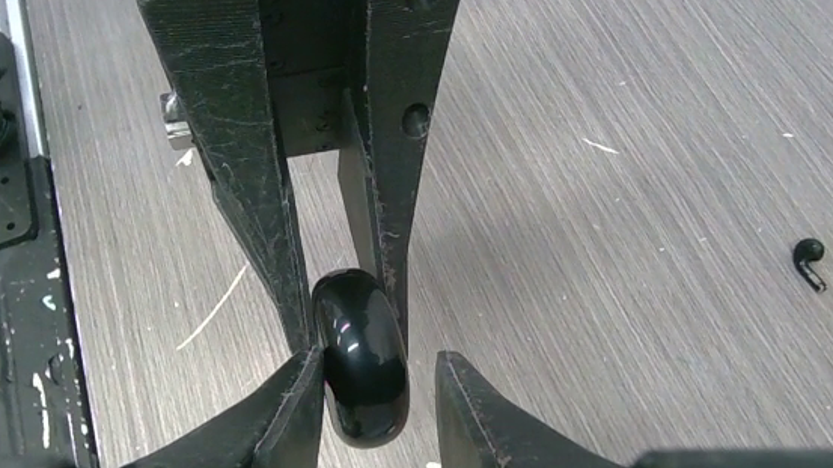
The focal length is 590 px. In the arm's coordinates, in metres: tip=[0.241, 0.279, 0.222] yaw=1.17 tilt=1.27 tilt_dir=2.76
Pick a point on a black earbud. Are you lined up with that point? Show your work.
Black earbud: pixel (809, 250)
Where the gripper would land if lowered vertically: (379, 361)
Offset right in the picture ~ 0.244 m
Offset up in the picture ~ 0.116 m
Picture right, in the arm's axes = (cos(yaw), sin(yaw)) = (cos(1.17), sin(1.17)) = (0.390, 0.921)
Picture up, in the arm's axes = (-sin(yaw), cos(yaw)) = (-0.921, 0.390)
Move = offset right * picture right + offset up * picture up = 0.244 * (0.390, 0.921) + 0.116 * (-0.921, 0.390) = (-0.012, 0.270) m
Target = tip + move = (0.241, 0.279) + (-0.012, 0.270) = (0.229, 0.549) m
Distance to move = sqrt((-0.012)**2 + 0.270**2) = 0.270 m
Lined up (within 0.02 m)? 0.270 >= 0.02, so no
